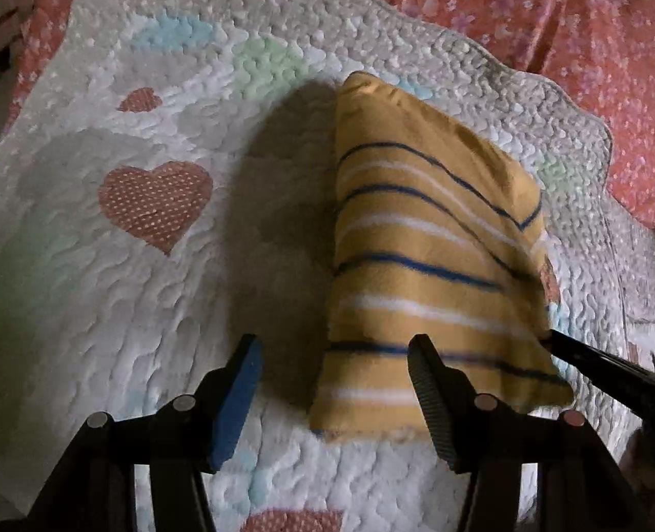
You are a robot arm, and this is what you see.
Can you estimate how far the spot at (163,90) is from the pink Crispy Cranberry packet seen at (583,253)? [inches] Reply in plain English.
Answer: This photo doesn't show any pink Crispy Cranberry packet.
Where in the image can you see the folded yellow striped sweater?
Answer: (420,247)
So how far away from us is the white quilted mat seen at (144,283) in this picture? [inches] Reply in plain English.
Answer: In this image, the depth of the white quilted mat seen at (144,283) is roughly 6.8 inches.
